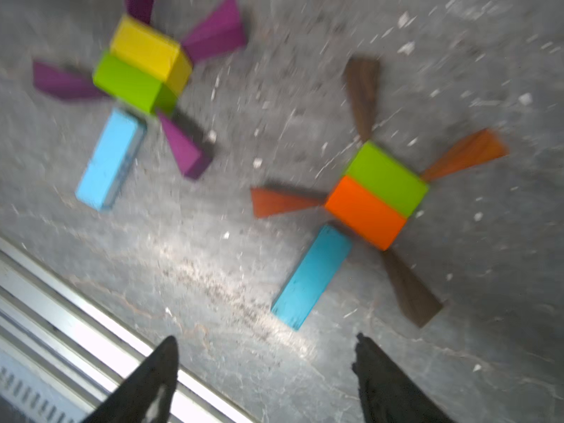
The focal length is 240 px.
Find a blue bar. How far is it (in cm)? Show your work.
Location: (327, 253)
Endpoints: (282, 321), (340, 233)
Apparent span = sqrt((340 - 282)^2 + (321 - 233)^2) = 105 px
True span: about 8.9 cm
Distance = focal length * true span / apparent span = 240 * 8.9 / 105 = 20.3 cm
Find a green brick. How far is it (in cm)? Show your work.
Location: (374, 169)
Endpoints: (355, 156), (419, 202)
Apparent span = sqrt((419 - 355)^2 + (202 - 156)^2) = 79 px
True span: about 6.1 cm
Distance = focal length * true span / apparent span = 240 * 6.1 / 79 = 18.5 cm
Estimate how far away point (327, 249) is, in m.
0.21
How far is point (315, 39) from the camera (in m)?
0.22
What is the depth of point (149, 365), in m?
0.08
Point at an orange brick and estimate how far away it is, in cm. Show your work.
Location: (353, 204)
Endpoints: (333, 190), (395, 236)
Apparent span = sqrt((395 - 333)^2 + (236 - 190)^2) = 77 px
True span: about 6.1 cm
Distance = focal length * true span / apparent span = 240 * 6.1 / 77 = 19.0 cm
